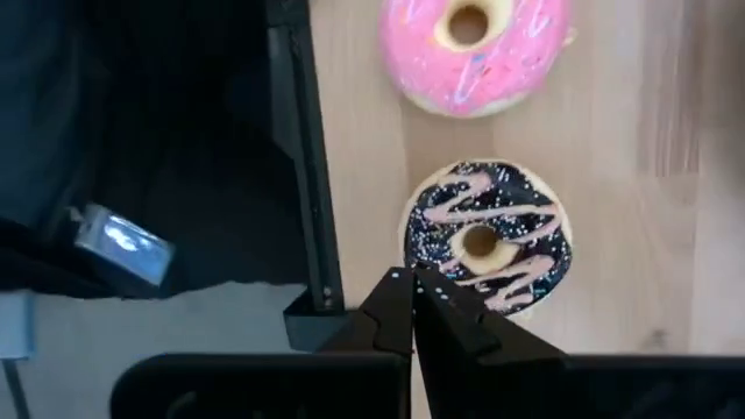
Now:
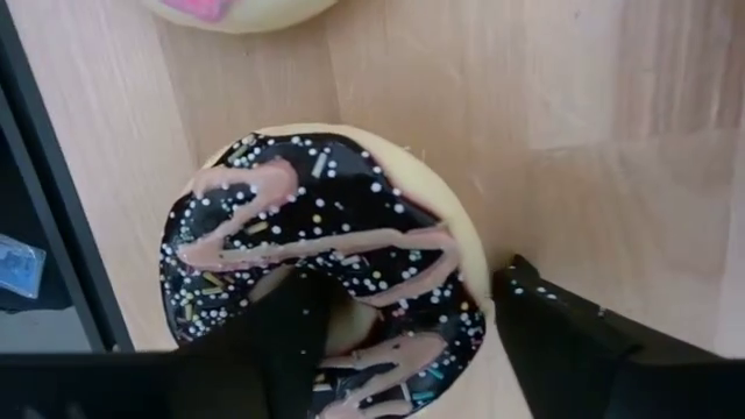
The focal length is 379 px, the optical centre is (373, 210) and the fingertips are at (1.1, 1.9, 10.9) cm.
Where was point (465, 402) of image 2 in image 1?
[548, 323]
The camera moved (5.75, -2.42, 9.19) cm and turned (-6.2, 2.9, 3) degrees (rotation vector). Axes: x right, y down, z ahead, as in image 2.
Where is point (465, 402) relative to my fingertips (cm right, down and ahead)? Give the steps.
Same point in image 1: (548, 323)
Lens distortion: small
Corrected for the turn = (548, 323) rotated by (6.2, -2.9, -3) degrees = (526, 269)
Parallax in y = 269 − 402 = -133 px
Pixels from centre = 269 − 210 = 59 px
Depth = (focal length × move down − pixels from centre × move ahead) ÷ parallax = (379 × (-2.42) − 59 × 9.19) ÷ (-133) = (-917.18 − 542.21) ÷ (-133) = -1459.39 ÷ (-133) = 11.0 cm
Right of the camera = (x − centre x) × depth ÷ focal length = (465 − 373) × 11.0 ÷ 379 = 2.7 cm
Down from the camera = (y − centre y) × depth ÷ focal length = (402 − 210) × 11.0 ÷ 379 = 5.6 cm
Offset = (right, down, depth) − fingertips = (2.7, 5.6, 11.0) − (1.1, 1.9, 10.9) = (1.6, 3.7, 0.1) cm
Between the fingers? no
